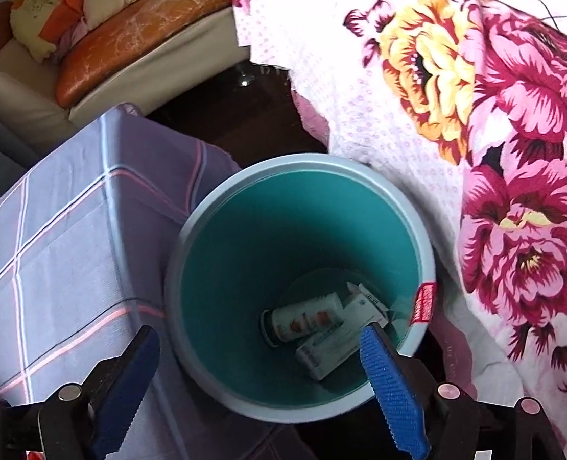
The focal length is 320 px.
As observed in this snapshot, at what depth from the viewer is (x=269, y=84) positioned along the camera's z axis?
42.03 inches

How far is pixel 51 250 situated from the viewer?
0.863 feet

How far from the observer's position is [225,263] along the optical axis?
0.34 m

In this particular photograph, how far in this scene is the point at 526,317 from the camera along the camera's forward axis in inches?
6.01

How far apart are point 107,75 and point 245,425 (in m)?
0.97

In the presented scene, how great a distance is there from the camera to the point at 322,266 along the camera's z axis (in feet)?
1.52

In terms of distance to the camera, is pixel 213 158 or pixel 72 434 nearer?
pixel 72 434

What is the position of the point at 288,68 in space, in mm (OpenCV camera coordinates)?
(12, -251, 441)

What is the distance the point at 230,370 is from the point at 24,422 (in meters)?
0.24

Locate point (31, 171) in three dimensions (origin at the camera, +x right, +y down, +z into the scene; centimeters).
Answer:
(-38.4, -9.8, 36.3)

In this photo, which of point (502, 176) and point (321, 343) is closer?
point (502, 176)

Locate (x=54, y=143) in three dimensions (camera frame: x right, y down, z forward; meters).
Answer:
(-0.762, -0.310, 0.824)

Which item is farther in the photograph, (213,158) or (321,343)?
(213,158)

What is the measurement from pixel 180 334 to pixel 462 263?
0.23 m

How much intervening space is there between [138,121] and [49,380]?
1.065 ft

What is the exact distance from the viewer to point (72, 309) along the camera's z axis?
0.22m

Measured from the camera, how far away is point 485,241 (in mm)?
177

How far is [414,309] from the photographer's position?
0.22 m

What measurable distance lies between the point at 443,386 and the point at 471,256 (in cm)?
15.0

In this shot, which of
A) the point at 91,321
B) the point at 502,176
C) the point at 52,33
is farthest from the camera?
the point at 52,33

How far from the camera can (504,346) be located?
0.17 m

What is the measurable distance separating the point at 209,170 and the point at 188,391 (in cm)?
33.3

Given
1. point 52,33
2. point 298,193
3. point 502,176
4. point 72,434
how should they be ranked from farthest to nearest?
point 52,33
point 298,193
point 502,176
point 72,434
